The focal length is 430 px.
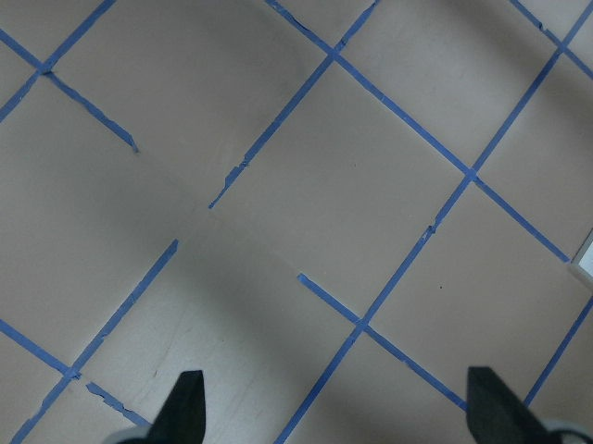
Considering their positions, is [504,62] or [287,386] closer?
[287,386]

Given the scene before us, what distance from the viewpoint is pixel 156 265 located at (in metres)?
0.493

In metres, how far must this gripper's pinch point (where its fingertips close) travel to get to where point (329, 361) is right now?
0.381

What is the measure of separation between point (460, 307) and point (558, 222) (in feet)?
0.613

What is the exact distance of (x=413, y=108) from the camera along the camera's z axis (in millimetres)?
560

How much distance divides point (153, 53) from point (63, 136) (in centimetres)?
14.0

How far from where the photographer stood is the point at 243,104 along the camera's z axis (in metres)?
0.520

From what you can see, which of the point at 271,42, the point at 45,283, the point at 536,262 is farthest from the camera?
the point at 536,262

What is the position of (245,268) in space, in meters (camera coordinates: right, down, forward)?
(-0.064, 0.054, 0.511)

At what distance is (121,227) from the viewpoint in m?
0.488

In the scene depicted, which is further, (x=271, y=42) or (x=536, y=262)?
(x=536, y=262)

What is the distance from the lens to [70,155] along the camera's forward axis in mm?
482

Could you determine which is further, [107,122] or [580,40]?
[580,40]

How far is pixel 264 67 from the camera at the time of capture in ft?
1.728

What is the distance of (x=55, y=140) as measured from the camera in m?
0.480

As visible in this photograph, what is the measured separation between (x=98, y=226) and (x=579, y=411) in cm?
66.4

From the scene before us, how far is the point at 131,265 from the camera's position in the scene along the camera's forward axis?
1.602 feet

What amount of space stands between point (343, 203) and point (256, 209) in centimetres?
10.9

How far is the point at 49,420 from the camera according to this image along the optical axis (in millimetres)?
465

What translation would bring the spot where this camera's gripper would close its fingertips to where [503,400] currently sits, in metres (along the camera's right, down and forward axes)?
(0.045, -0.007, -0.039)

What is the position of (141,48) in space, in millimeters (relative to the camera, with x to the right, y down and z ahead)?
(-184, -205, 502)

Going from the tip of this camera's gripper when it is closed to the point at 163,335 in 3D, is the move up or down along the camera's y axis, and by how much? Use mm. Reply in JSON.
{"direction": "down", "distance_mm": 70}

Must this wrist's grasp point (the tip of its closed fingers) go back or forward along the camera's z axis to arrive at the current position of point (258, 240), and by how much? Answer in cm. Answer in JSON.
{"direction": "forward", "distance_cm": 35.5}

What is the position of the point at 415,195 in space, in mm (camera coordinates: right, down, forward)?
(150, -36, 554)

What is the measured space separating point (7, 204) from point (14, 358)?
0.548ft

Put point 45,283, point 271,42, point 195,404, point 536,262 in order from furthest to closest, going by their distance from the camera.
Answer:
point 536,262, point 271,42, point 45,283, point 195,404

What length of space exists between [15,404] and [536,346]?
24.99 inches
